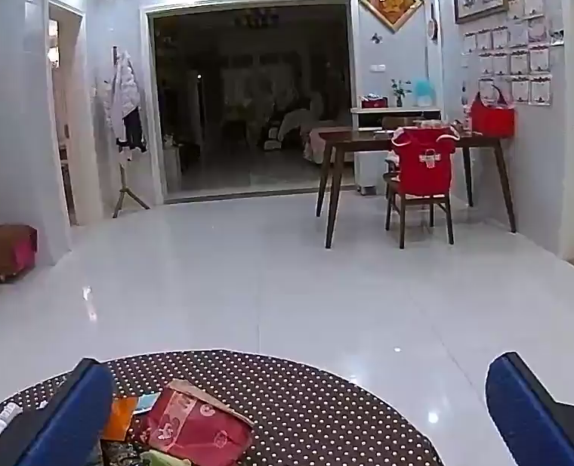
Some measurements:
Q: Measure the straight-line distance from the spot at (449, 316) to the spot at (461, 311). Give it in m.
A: 0.089 m
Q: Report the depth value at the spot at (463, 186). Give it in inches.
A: 172.4 in
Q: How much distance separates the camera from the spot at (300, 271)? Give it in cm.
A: 303.8 cm
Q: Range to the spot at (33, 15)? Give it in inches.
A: 121.6 in
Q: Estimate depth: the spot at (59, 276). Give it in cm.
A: 318.6 cm
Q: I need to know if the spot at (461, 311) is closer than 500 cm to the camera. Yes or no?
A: yes
